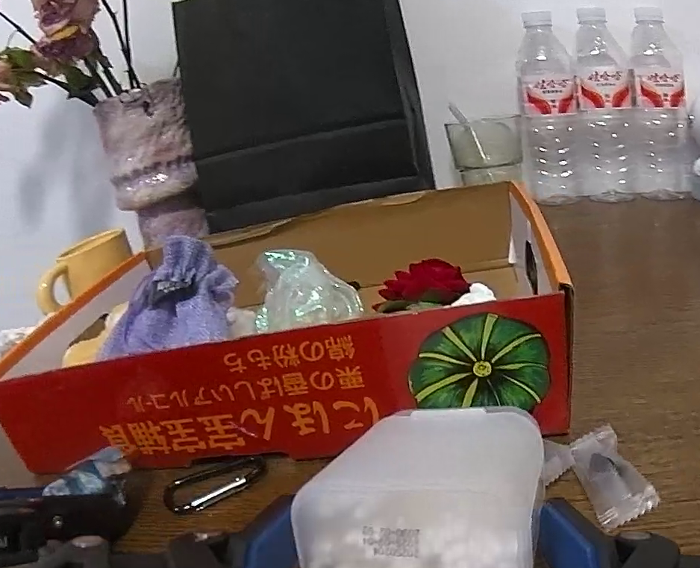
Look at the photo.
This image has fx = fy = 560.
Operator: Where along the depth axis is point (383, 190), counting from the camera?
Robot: approx. 57.9 centimeters
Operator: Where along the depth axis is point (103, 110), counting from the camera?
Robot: approx. 62.5 centimeters
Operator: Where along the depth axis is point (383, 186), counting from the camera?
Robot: approx. 57.8 centimeters
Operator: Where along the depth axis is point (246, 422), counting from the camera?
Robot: approx. 25.2 centimeters
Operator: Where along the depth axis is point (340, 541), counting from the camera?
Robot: approx. 11.5 centimeters
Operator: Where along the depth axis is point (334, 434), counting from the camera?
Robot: approx. 24.7 centimeters
